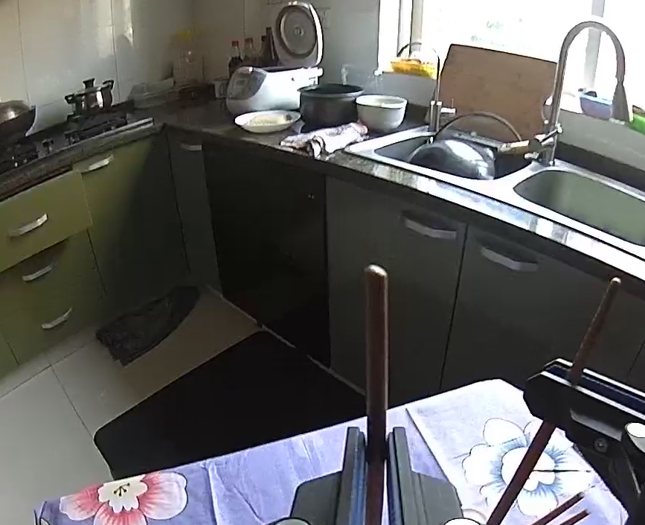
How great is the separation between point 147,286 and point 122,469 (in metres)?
0.855

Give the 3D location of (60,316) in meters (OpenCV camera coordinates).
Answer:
(-1.046, 0.175, 1.600)

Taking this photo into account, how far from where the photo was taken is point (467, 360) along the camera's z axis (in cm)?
99.5

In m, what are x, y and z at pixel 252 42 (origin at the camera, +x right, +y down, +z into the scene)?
(-0.322, -0.966, 1.832)

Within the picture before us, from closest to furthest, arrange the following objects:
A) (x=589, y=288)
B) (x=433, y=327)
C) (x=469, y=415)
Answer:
1. (x=469, y=415)
2. (x=589, y=288)
3. (x=433, y=327)

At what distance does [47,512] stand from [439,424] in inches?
19.09

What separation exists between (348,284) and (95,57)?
5.389ft

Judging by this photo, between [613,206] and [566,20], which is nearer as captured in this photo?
[613,206]

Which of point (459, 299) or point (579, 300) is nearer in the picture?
point (579, 300)

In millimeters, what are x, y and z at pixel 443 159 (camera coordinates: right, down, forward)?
(298, -265, 1110)

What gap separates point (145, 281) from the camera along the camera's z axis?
185.6 cm

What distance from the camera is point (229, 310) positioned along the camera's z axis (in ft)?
6.227

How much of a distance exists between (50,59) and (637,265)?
221.9cm

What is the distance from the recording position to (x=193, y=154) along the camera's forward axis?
1.567 m

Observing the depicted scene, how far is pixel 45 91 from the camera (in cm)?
167.8

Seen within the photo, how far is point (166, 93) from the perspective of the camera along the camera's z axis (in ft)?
6.724

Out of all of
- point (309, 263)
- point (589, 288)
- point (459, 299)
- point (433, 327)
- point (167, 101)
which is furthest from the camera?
point (167, 101)

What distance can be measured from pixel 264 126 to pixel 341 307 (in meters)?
0.586

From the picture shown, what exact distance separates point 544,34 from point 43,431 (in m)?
2.132

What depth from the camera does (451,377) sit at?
3.476ft

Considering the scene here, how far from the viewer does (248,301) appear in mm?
1710

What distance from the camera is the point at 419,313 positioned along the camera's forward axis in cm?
106.0

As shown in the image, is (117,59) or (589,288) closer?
(589,288)
